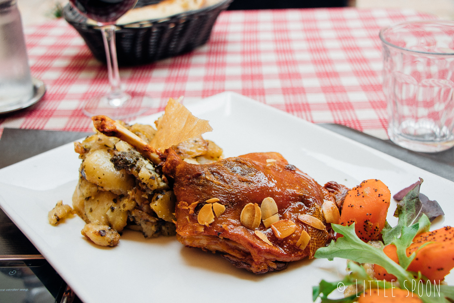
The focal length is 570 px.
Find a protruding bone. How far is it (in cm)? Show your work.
Location: (126, 137)
Edge pixels: (92, 116), (160, 160)
Apparent span = √((160 - 92)² + (160 - 116)²) = 81 px
Physical span ≈ 5.3 cm
Distance from the camera = focal length × physical span / apparent span = 570 × 5.3 / 81 = 37.3 cm
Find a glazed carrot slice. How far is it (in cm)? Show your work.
Location: (367, 209)
Edge pixels: (360, 238), (373, 179)
Apparent span = √((373 - 360)² + (238 - 179)²) = 60 px
Physical span ≈ 3.7 cm
Distance from the camera = focal length × physical span / apparent span = 570 × 3.7 / 60 = 35.1 cm
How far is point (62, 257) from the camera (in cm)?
33.3
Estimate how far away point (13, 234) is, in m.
0.371
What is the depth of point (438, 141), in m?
0.474
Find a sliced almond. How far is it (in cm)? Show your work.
Location: (283, 228)
Edge pixels: (272, 230), (296, 226)
Apparent span = √((296 - 272)² + (230 - 226)²) = 24 px
Physical span ≈ 1.4 cm
Distance from the camera = focal length × physical span / apparent span = 570 × 1.4 / 24 = 33.2 cm
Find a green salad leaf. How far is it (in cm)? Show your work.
Location: (360, 252)
Edge pixels: (331, 241), (411, 276)
Apparent span = √((411 - 331)² + (276 - 241)²) = 87 px
Physical span ≈ 4.8 cm
Distance from the camera = focal length × physical span / apparent span = 570 × 4.8 / 87 = 31.4 cm
